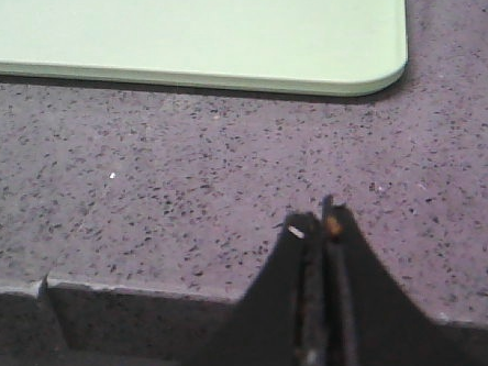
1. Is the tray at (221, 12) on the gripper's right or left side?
left
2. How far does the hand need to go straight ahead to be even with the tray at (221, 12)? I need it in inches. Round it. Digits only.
11
